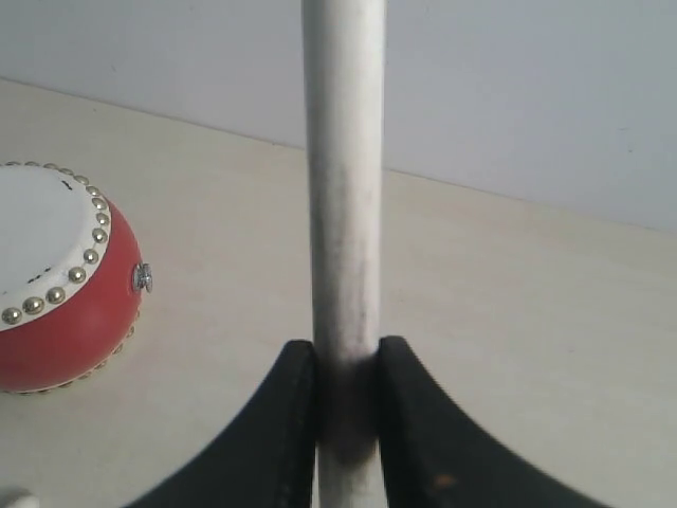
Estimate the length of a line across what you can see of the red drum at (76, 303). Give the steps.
Physical span ≈ 12.8 cm
Edge pixels: (76, 175), (76, 378)
Span in the image = 378 − 175 = 203 px
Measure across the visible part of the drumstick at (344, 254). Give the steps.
Physical span ≈ 1.3 cm
Edge pixels: (312, 254), (379, 254)
Span in the image = 379 − 312 = 67 px
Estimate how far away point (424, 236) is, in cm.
44.8
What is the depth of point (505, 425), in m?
0.356
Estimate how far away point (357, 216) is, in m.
0.093
